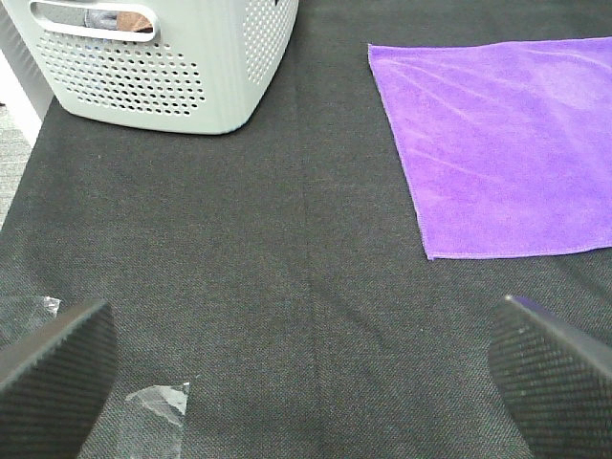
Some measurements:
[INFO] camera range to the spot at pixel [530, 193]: 46.4 cm
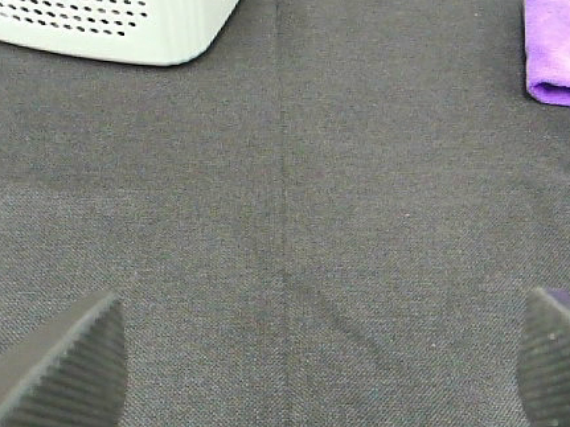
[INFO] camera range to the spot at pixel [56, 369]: 9.5 cm
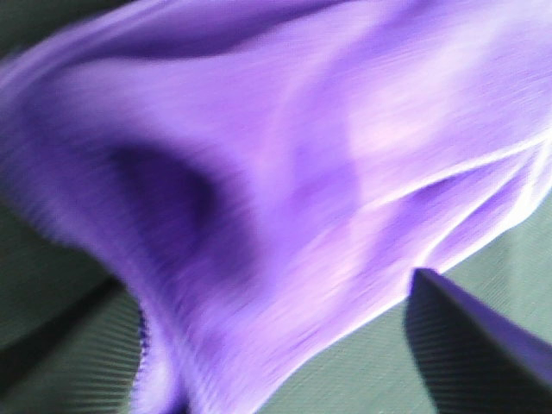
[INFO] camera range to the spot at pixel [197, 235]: 11.9 cm
